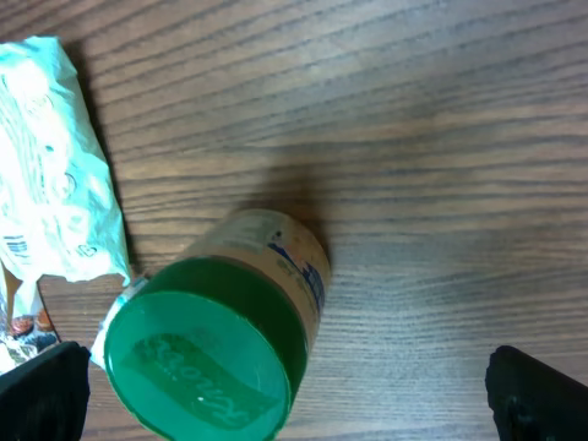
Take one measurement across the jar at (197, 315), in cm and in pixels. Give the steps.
True size ≈ 6.1 cm
Endpoints: (135, 292), (308, 357)
Size in pixels = √((308 − 135)² + (357 − 292)²) = 185 px
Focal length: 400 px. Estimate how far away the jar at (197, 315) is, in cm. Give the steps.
Depth = focal length × true size / size in pixels = 400 × 6.1 / 185 = 13.2 cm
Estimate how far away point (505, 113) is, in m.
0.16
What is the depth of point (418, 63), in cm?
15.8
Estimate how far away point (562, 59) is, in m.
0.15
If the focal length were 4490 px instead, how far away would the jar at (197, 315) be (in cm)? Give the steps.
Depth = focal length × true size / size in pixels = 4490 × 6.1 / 185 = 148.0 cm
